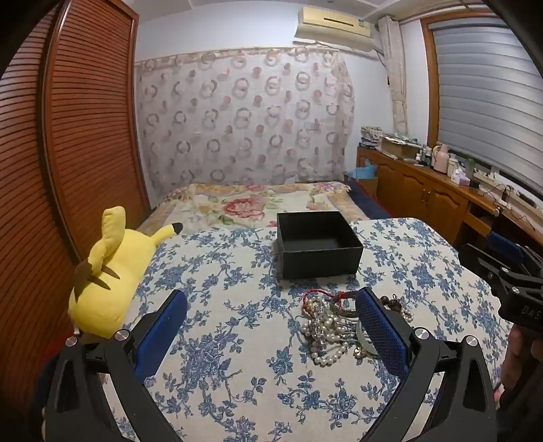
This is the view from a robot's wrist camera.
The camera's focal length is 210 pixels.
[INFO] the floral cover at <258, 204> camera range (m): 1.28
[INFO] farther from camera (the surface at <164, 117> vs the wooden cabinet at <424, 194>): surface at <164, 117>
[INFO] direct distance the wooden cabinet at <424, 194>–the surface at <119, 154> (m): 2.06
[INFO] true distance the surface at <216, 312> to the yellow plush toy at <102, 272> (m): 0.43
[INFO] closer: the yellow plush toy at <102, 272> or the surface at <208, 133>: yellow plush toy at <102, 272>
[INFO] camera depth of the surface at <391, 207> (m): 1.72
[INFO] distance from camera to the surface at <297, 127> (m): 1.99
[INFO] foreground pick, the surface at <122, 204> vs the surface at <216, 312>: surface at <216, 312>
